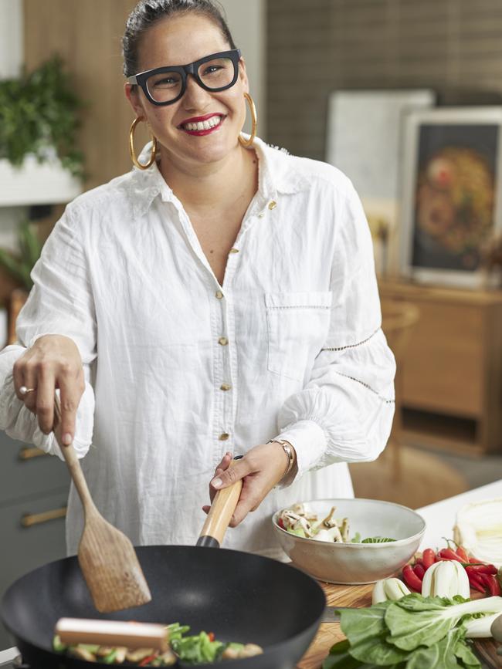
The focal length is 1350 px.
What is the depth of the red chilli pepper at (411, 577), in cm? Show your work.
Endpoints: (403, 568), (420, 592)
True size ≈ 3.6 cm
Size in pixels = √((420 - 403)² + (592 - 568)²) = 29 px
Depth = focal length · true size / size in pixels = 1350 · 3.6 / 29 = 167.6 cm
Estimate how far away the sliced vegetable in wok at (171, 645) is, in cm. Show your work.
Endpoints: (53, 640), (263, 650)
True size ≈ 20.3 cm
Size in pixels = √((263 - 53)² + (650 - 640)²) = 210 px
Depth = focal length · true size / size in pixels = 1350 · 20.3 / 210 = 130.5 cm
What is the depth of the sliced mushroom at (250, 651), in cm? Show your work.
Endpoints: (241, 654), (263, 652)
True size ≈ 2.1 cm
Size in pixels = √((263 - 241)² + (654 - 652)²) = 22 px
Depth = focal length · true size / size in pixels = 1350 · 2.1 / 22 = 128.9 cm
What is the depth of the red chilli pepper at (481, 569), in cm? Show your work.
Endpoints: (466, 569), (497, 569)
True size ≈ 3.9 cm
Size in pixels = 497 - 466 = 31 px
Depth = focal length · true size / size in pixels = 1350 · 3.9 / 31 = 169.8 cm
